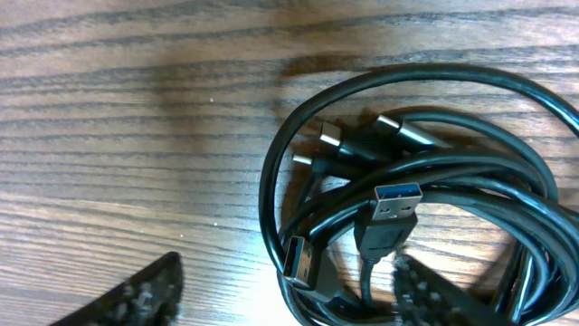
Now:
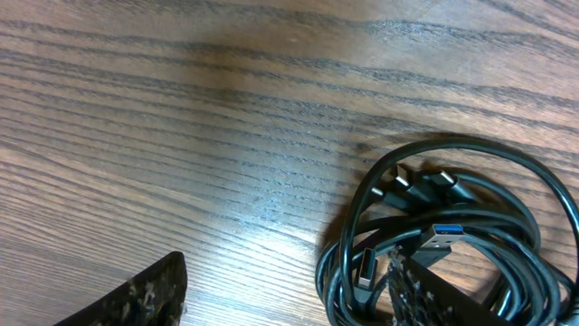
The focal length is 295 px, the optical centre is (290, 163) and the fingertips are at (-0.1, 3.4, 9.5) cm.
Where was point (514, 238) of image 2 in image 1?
[506, 185]
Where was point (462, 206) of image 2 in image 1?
[418, 156]
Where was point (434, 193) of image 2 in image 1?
[383, 147]
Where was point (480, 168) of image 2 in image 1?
[445, 98]
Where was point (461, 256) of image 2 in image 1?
[459, 219]
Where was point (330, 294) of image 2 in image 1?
[287, 296]
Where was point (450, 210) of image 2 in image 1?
[400, 165]
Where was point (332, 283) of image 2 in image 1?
[284, 283]
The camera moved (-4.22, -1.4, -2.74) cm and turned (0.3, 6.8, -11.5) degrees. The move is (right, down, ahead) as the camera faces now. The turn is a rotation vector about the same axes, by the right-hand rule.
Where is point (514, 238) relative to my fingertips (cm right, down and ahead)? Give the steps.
Same point in image 1: (506, 185)
Lens distortion: small
Without the rotation = (506, 185) rotated by (-0.3, -6.8, 11.5) degrees = (449, 221)
Parallax in x = 449 - 514 = -65 px
Pixels from centre = 449 - 290 = 159 px
Depth = (focal length * move right - pixels from centre * move ahead) / parallax = (295 * (-4.22) - 159 * (-2.74)) / (-65) = (-1244.9 - (-435.66)) / (-65) = -809.24 / (-65) = 12.4 cm
Right of the camera = (x - centre x) * depth / focal length = (514 - 290) * 12.4 / 295 = 9.4 cm
Down from the camera = (y - centre y) * depth / focal length = (238 - 163) * 12.4 / 295 = 3.2 cm
From the fingertips = (right, down, depth) - fingertips = (9.4, 3.2, 12.4) - (-0.1, 3.4, 9.5) = (9.5, -0.2, 2.9) cm
Would the fingertips close on that exact spot? no
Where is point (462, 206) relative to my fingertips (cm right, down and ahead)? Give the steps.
Same point in image 1: (418, 156)
Lens distortion: small
Without the rotation = (418, 156) rotated by (-0.3, -6.8, 11.5) degrees = (377, 179)
Parallax in x = 377 - 462 = -85 px
Pixels from centre = 377 - 290 = 87 px
Depth = (focal length * move right - pixels from centre * move ahead) / parallax = (295 * (-4.22) - 87 * (-2.74)) / (-85) = (-1244.9 - (-238.38)) / (-85) = -1006.52 / (-85) = 11.8 cm
Right of the camera = (x - centre x) * depth / focal length = (462 - 290) * 11.8 / 295 = 6.9 cm
Down from the camera = (y - centre y) * depth / focal length = (206 - 163) * 11.8 / 295 = 1.7 cm
From the fingertips = (right, down, depth) - fingertips = (6.9, 1.7, 11.8) - (-0.1, 3.4, 9.5) = (7.0, -1.7, 2.3) cm
Would the fingertips close on that exact spot? no
